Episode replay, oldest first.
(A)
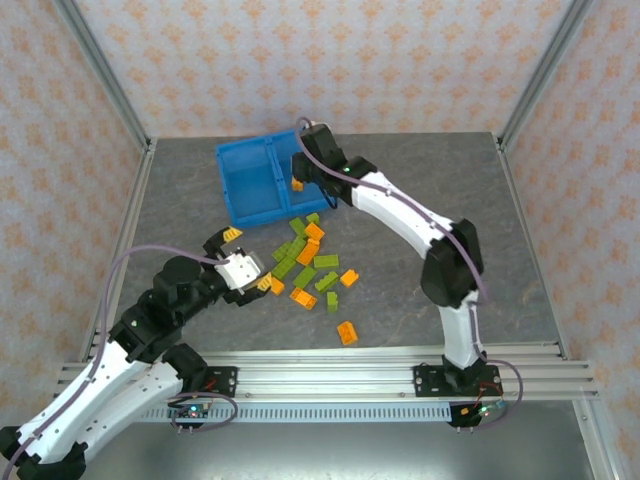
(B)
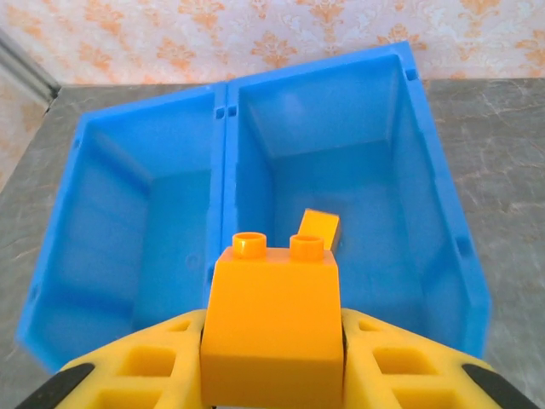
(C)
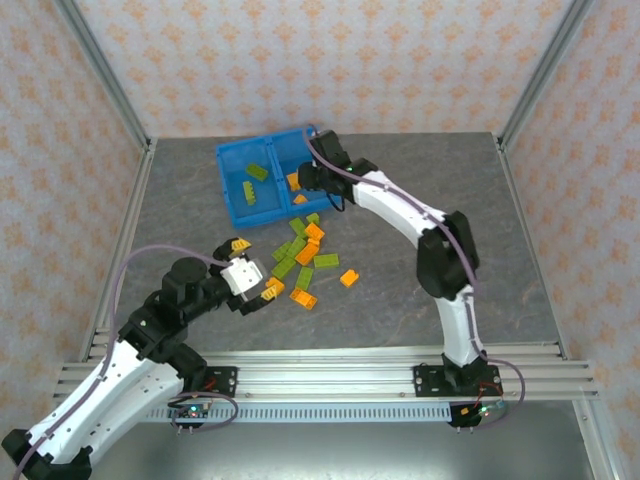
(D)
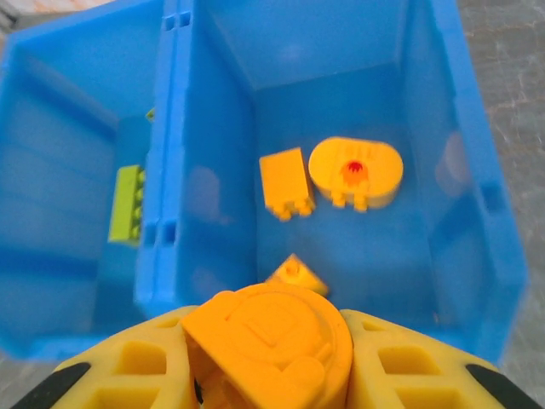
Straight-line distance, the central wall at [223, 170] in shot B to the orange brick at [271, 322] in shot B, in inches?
about 7.3 inches

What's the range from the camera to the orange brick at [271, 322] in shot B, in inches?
about 3.0 inches

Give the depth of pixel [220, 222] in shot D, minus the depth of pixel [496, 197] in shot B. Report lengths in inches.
-3.9 inches

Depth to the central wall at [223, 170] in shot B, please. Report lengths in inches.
about 9.9 inches

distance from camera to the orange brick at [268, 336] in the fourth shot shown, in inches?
about 2.7 inches

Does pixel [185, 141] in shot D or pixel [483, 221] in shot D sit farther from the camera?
pixel [185, 141] in shot D

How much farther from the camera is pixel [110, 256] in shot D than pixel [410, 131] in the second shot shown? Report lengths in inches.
1.9 inches

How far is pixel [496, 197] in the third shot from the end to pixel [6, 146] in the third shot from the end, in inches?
about 27.2 inches

